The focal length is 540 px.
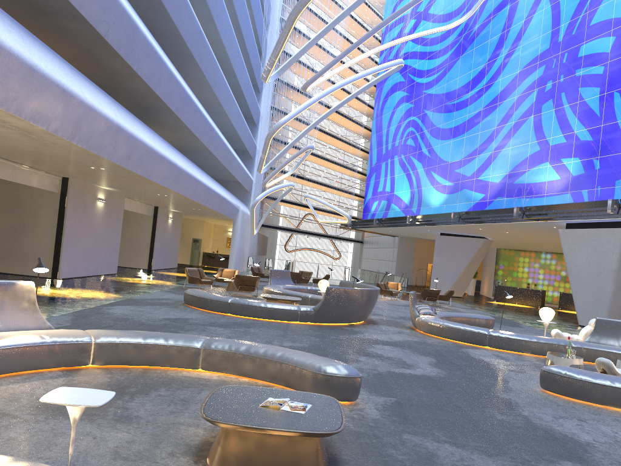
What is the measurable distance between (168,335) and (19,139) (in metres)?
6.72

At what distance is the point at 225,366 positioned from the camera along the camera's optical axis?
23.0ft

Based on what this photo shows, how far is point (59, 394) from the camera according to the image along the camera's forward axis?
3556mm

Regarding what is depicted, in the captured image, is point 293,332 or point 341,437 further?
point 293,332

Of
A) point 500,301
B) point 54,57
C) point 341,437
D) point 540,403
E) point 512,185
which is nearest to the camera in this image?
point 341,437

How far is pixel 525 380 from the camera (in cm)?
903

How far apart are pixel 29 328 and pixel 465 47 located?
101 feet

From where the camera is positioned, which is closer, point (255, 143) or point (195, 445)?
point (195, 445)

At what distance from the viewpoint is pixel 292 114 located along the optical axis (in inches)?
1027

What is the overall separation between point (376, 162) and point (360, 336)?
31.9 m

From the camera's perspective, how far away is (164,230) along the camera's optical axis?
30410 millimetres

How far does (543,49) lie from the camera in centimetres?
2516

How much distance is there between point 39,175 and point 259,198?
19.0 metres

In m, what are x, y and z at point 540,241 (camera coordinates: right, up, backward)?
(13.80, 0.57, -32.23)

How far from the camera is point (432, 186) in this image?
33.6 metres

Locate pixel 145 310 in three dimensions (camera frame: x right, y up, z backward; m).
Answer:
(-3.87, -1.39, -12.63)

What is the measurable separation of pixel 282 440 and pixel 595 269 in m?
20.5

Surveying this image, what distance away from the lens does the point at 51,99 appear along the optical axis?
31.0ft

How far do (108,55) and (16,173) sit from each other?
4293mm

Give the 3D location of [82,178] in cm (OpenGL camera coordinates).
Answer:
(-758, 244, -1789)

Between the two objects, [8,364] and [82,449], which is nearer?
[82,449]

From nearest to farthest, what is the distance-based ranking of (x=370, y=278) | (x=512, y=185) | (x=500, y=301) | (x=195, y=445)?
(x=195, y=445) → (x=512, y=185) → (x=500, y=301) → (x=370, y=278)

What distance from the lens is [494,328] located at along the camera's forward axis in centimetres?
1717
